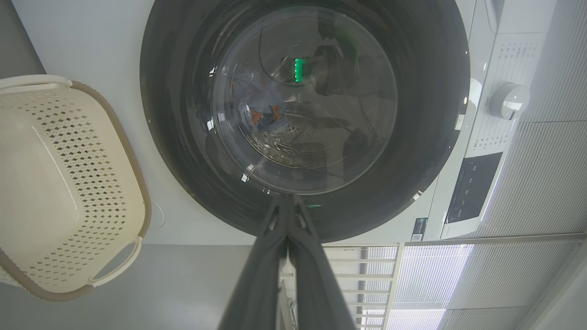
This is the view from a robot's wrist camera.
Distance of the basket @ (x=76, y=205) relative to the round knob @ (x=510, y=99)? roughly 802 millimeters
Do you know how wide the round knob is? roughly 51 millimeters
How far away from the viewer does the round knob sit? roughly 327 millimeters
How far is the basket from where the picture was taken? roughly 428 millimeters
